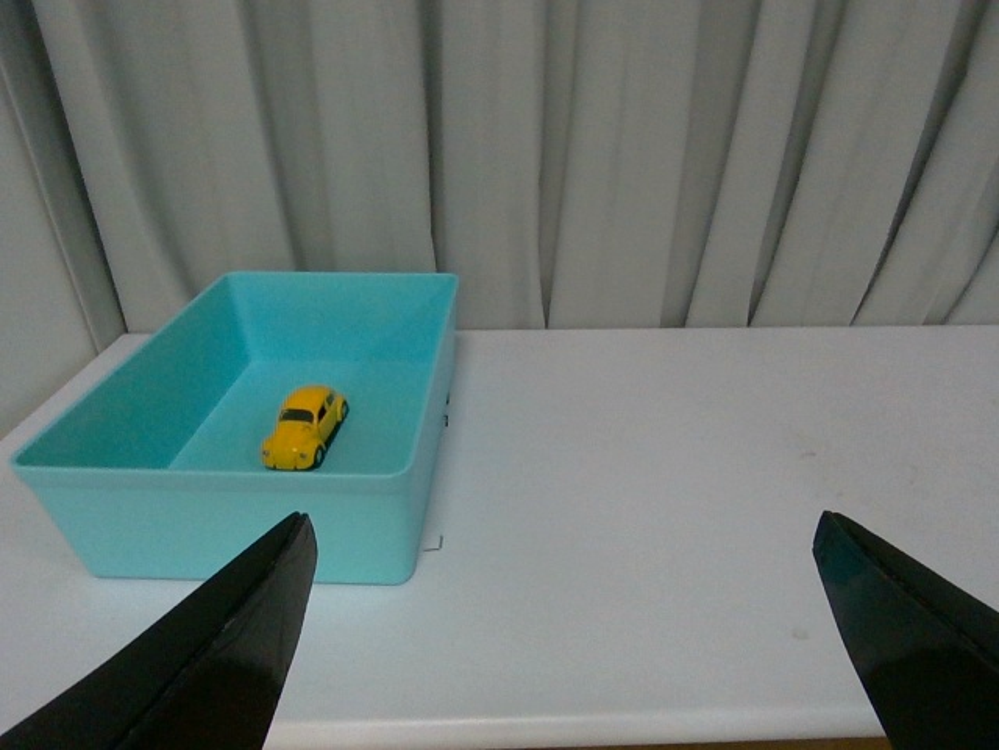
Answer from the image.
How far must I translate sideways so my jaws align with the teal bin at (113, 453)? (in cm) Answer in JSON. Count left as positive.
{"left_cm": 28}
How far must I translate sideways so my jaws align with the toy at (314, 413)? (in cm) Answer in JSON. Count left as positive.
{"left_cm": 16}
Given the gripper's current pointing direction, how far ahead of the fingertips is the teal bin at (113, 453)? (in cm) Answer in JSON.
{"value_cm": 28}
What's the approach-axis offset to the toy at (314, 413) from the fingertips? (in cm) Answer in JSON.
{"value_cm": 34}
